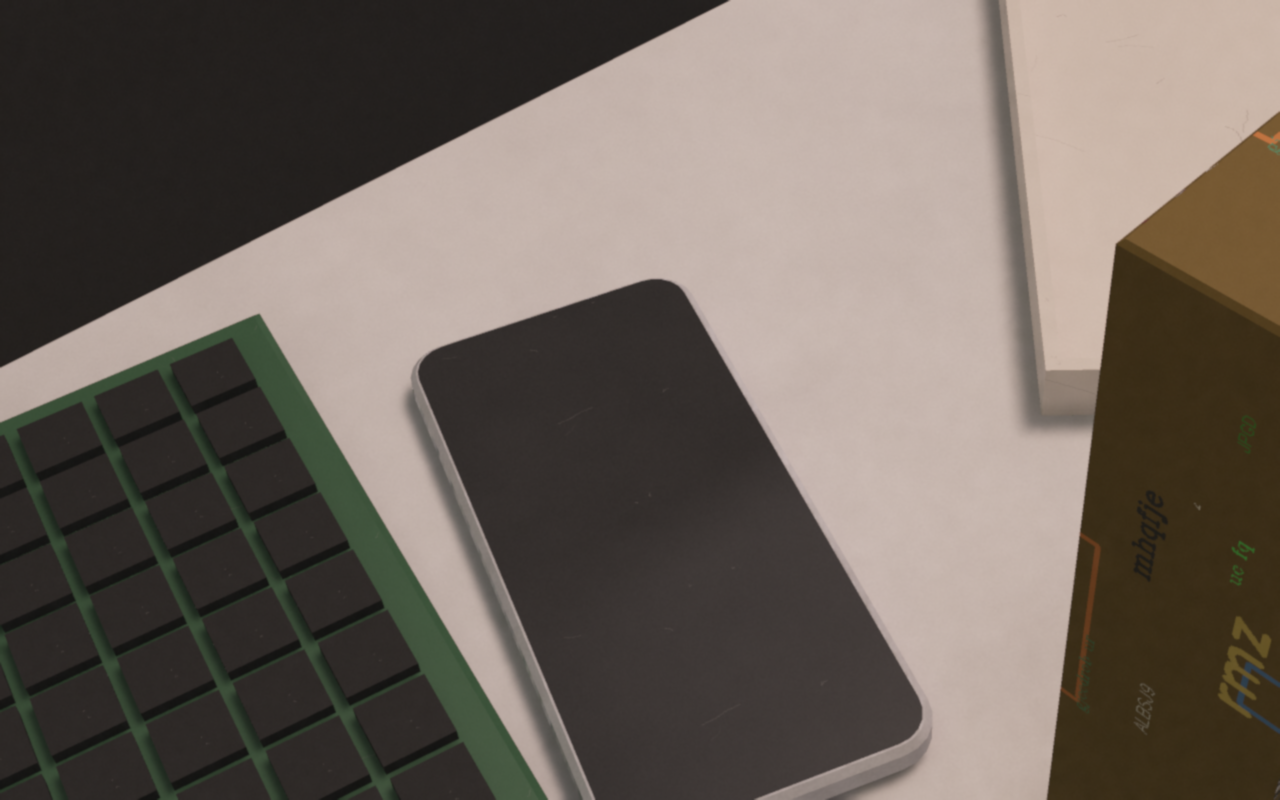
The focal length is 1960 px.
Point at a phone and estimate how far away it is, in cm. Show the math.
Position in the image: (664, 560)
Endpoints: (509, 624), (811, 500)
Size in the image = √((811 - 509)² + (624 - 500)²) = 326 px
Actual size ≈ 7.2 cm
Depth = focal length · actual size / size in the image = 1960 · 7.2 / 326 = 43.3 cm
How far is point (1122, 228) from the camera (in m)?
0.489
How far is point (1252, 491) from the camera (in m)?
0.247
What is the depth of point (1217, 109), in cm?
51.6
